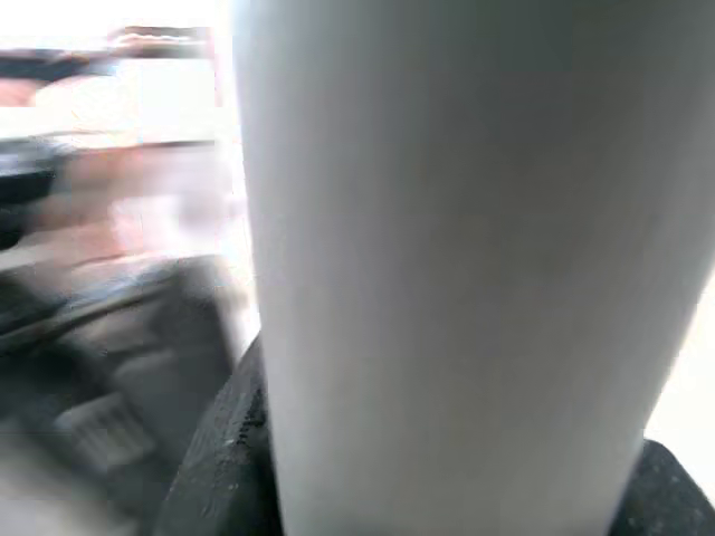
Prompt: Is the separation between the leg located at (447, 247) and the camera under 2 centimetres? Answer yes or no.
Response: no

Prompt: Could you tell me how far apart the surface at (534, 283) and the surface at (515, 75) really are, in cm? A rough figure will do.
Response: 2 centimetres

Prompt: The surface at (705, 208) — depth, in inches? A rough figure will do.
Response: 2 inches

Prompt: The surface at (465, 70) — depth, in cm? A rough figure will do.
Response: 4 centimetres

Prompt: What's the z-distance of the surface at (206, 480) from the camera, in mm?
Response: 60 millimetres

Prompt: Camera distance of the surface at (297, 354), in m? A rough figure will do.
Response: 0.06 metres

